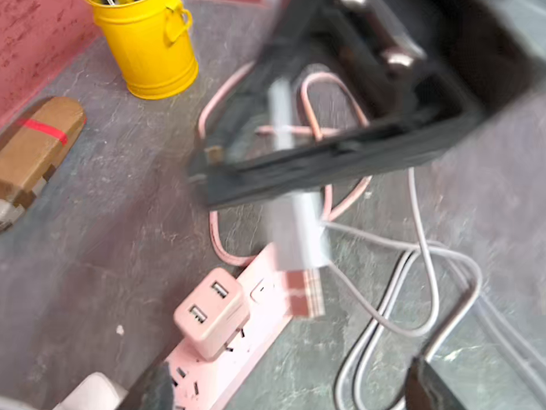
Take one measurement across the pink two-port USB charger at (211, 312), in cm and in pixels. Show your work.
Actual size ≈ 3.9 cm
Edges: (191, 293), (234, 333)
Size in the image = √((234 - 191)² + (333 - 293)²) = 59 px
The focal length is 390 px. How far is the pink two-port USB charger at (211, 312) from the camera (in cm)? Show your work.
Distance = focal length × actual size / size in the image = 390 × 3.9 / 59 = 25.8 cm
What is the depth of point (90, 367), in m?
0.291
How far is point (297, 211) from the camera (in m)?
0.117
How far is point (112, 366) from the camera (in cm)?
29.0
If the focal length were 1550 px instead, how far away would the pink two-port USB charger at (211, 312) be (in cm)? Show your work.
Distance = focal length × actual size / size in the image = 1550 × 3.9 / 59 = 102.5 cm
